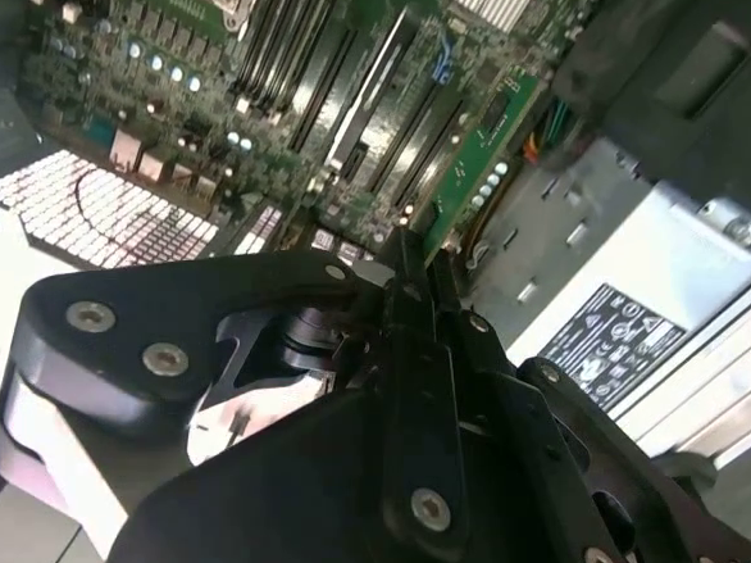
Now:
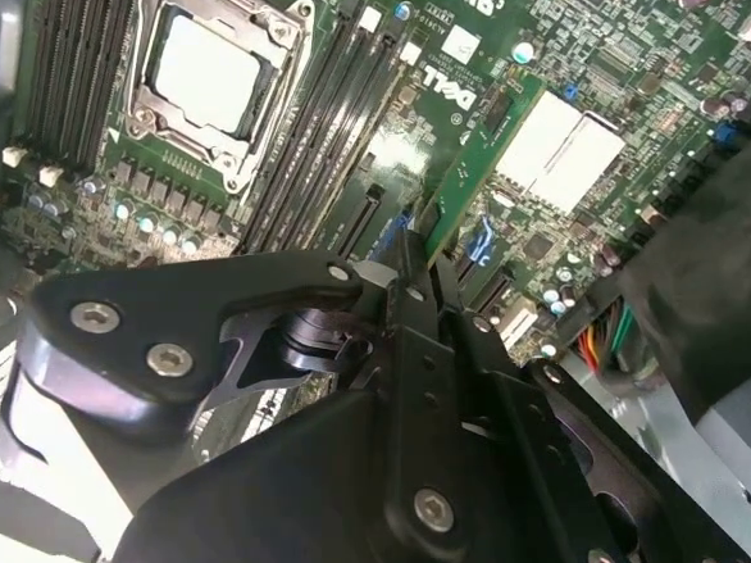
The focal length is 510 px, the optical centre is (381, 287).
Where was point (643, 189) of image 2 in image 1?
[570, 12]
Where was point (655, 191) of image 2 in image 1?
[579, 14]
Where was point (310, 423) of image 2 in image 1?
on the gripper
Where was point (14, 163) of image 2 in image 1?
[39, 0]
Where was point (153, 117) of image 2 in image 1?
out of view
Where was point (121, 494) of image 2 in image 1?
on the gripper
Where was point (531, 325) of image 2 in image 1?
hidden
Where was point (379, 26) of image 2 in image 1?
out of view
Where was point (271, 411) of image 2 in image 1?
[267, 227]
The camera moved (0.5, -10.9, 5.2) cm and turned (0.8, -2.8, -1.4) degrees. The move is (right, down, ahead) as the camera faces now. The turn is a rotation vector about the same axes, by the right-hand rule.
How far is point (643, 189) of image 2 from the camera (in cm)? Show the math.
In image 1: (570, 12)
Lens distortion: small
With the camera's turn undone = (570, 12) rotated by (-0.8, 2.8, 1.4) degrees = (604, 21)
Parallax in y = 21 - 189 = -168 px
Pixels from centre = 21 - 287 = -266 px
Depth = (focal length * move down - pixels from centre * move ahead) / parallax = (510 * (-10.9) - (-266) * 5.2) / (-168) = (-5559 - (-1383.2)) / (-168) = -4175.8 / (-168) = 24.9 cm
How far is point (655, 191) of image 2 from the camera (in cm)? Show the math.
In image 1: (579, 14)
Lens distortion: small
With the camera's turn undone = (579, 14) rotated by (-0.8, 2.8, 1.4) degrees = (613, 23)
Parallax in y = 23 - 191 = -168 px
Pixels from centre = 23 - 287 = -264 px
Depth = (focal length * move down - pixels from centre * move ahead) / parallax = (510 * (-10.9) - (-264) * 5.2) / (-168) = (-5559 - (-1372.8)) / (-168) = -4186.2 / (-168) = 24.9 cm
